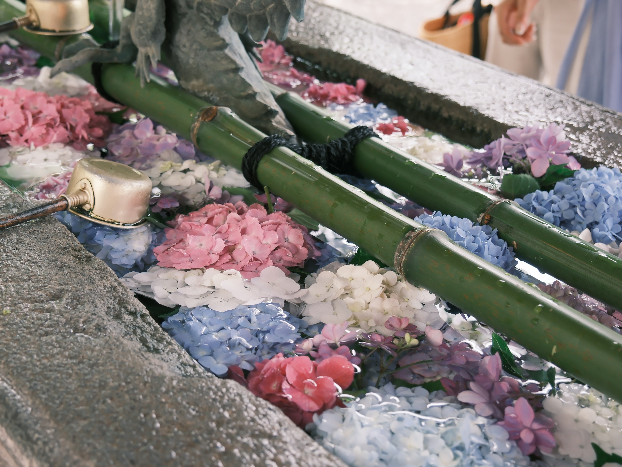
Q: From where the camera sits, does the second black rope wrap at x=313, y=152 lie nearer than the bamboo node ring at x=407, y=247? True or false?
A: False
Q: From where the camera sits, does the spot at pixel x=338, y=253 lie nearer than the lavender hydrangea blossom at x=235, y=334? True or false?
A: False
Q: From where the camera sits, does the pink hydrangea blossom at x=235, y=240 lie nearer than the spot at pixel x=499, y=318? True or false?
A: False
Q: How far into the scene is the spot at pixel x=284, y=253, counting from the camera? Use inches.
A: 37.1
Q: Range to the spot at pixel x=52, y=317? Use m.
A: 0.824
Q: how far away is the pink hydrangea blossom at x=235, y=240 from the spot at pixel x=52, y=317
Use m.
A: 0.214
